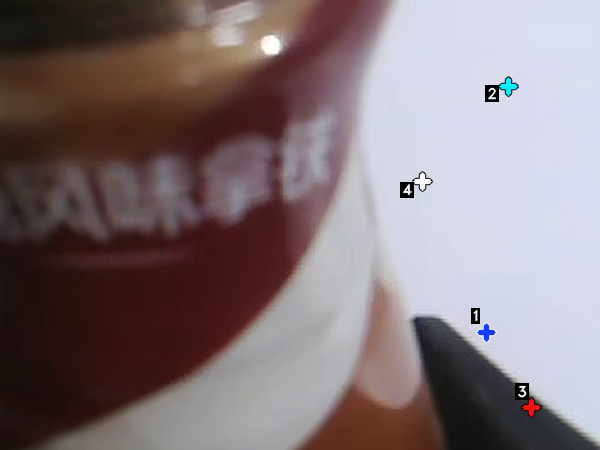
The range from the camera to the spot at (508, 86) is fifty-two centimetres.
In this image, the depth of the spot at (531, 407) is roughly ten centimetres.
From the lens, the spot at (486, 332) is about fifty-one centimetres away.
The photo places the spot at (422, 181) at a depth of fifty-one centimetres.
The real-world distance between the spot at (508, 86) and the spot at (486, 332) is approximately fifteen centimetres.
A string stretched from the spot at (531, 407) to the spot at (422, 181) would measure forty-two centimetres.
